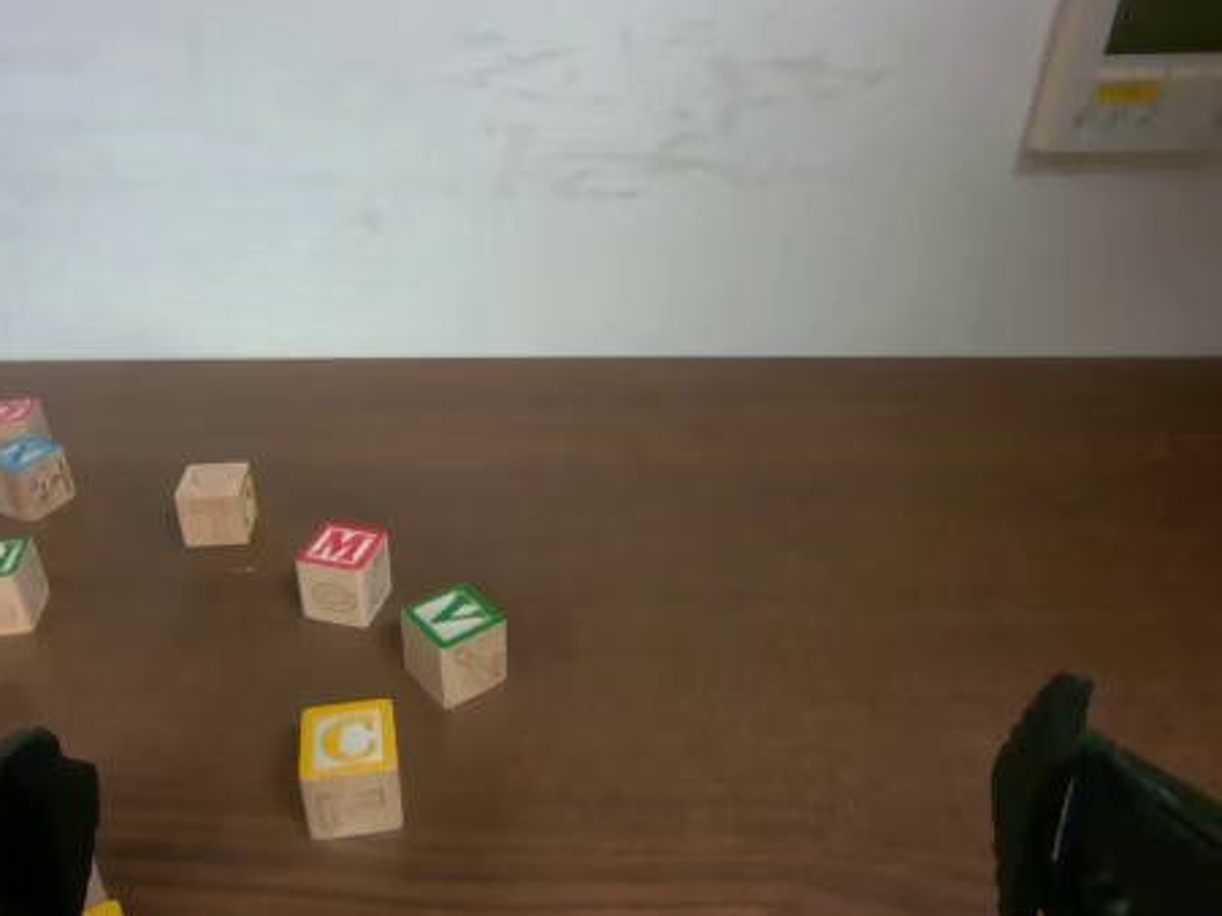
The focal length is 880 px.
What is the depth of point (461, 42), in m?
0.526
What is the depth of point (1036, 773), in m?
0.086
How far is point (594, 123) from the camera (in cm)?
54.8
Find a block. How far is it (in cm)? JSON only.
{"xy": [353, 800], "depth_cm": 28.1}
